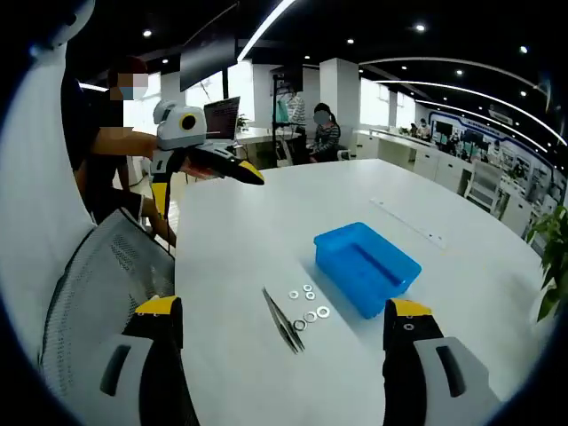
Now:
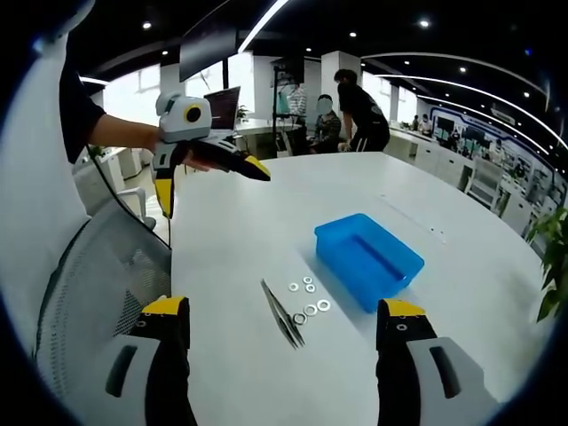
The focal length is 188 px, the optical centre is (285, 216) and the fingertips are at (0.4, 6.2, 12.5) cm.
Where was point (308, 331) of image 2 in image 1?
[308, 337]
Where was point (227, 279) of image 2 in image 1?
[229, 287]
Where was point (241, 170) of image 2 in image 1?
[236, 176]
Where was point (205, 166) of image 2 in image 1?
[203, 173]
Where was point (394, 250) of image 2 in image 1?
[392, 257]
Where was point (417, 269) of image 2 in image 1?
[415, 275]
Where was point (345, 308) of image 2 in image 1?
[344, 314]
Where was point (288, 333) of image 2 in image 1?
[289, 339]
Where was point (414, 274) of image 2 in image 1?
[412, 280]
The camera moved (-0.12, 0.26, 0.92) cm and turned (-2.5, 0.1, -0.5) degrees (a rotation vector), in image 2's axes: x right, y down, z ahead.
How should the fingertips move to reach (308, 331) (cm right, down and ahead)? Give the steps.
Same point in image 1: (308, 337)
Lens distortion: too large to triangulate
Estimated depth ≈ 20.9 cm
Right of the camera ≈ 3.0 cm
Down from the camera ≈ 14.9 cm
From the fingertips = (right, down, depth) − fingertips = (3.0, 14.9, 20.9) − (0.4, 6.2, 12.5) = (2.6, 8.7, 8.4) cm
Would closing now pinch that exact spot? no
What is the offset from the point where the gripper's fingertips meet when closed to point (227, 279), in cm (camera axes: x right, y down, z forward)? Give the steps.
Same point in image 1: (229, 287)
Lens distortion: small
Without the rotation = (229, 287) rotated by (2.5, -0.1, 0.5) degrees = (229, 277)
Disparity in x = 229 − 227 = 2 px, too small to triangulate
Estimated depth ≈ 28.1 cm
Right of the camera ≈ -9.3 cm
Down from the camera ≈ 10.1 cm
From the fingertips = (right, down, depth) − fingertips = (-9.3, 10.1, 28.1) − (0.4, 6.2, 12.5) = (-9.7, 3.9, 15.6) cm
Would closing now pinch that exact spot? no
